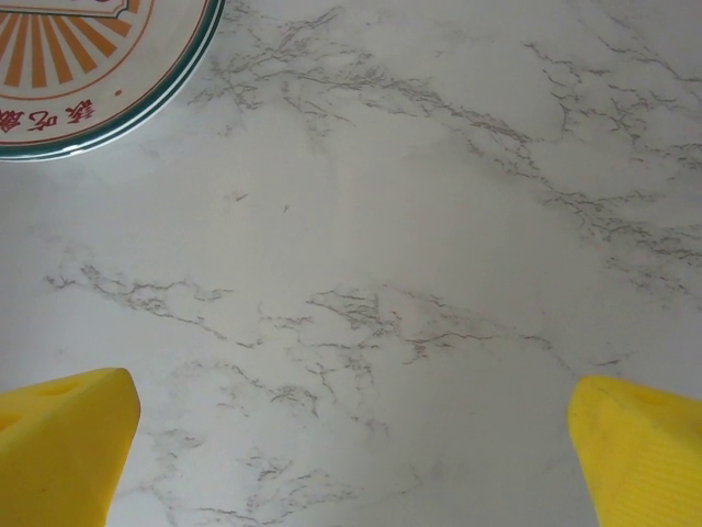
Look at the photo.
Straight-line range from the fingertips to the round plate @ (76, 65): 0.23 m.
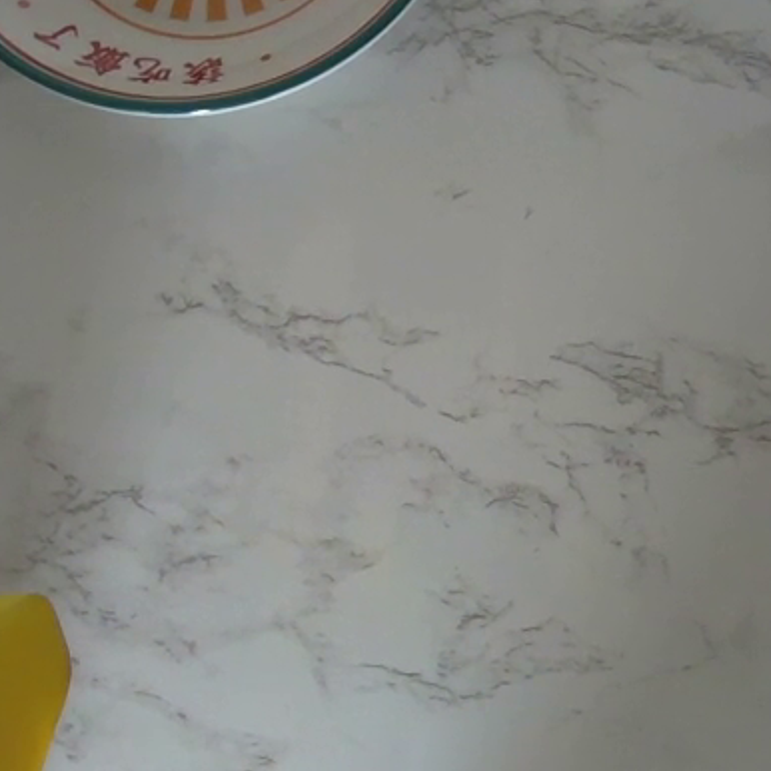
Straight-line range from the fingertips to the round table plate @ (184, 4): 0.27 m.
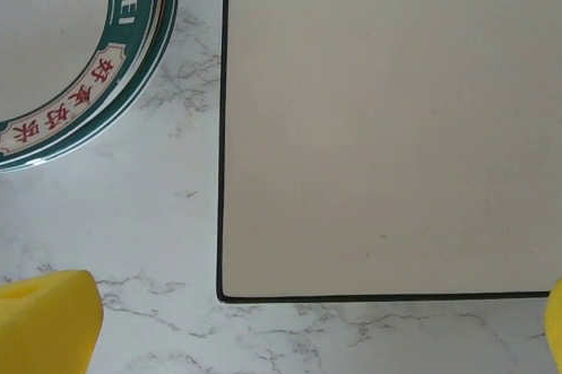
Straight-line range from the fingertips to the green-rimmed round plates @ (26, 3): 0.24 m.
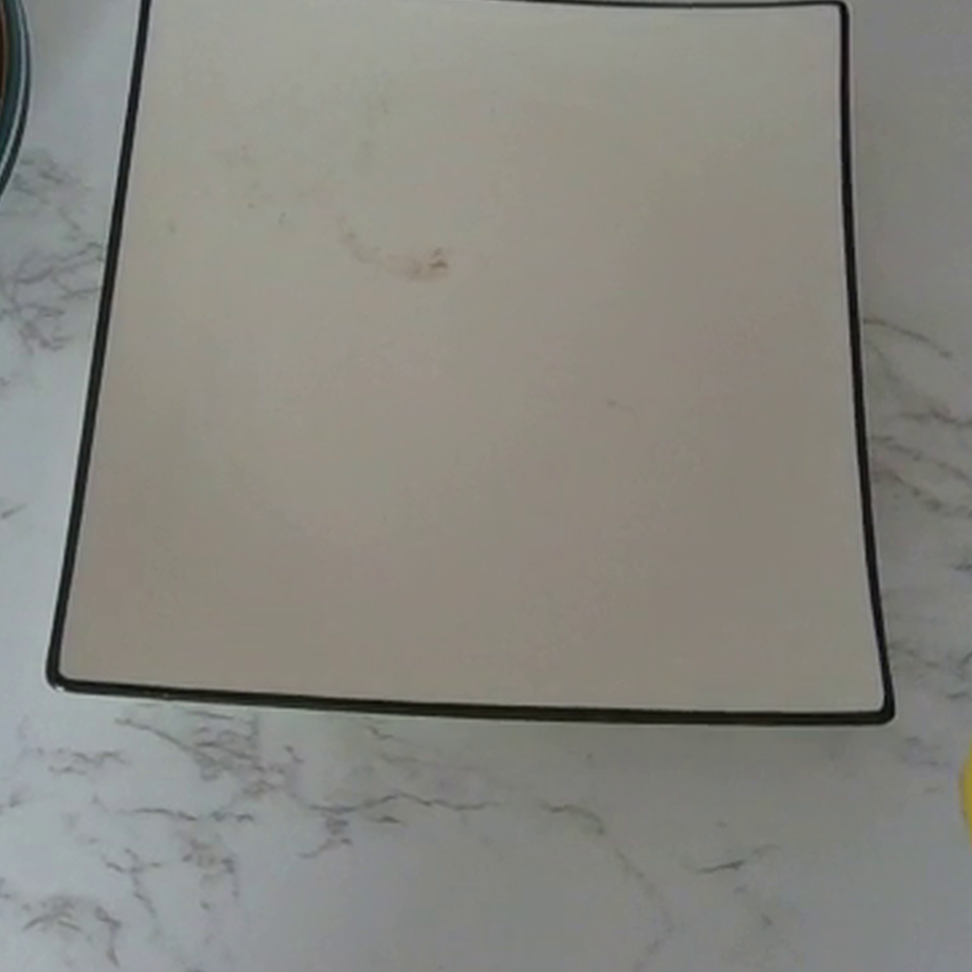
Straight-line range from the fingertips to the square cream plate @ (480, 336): 0.22 m.
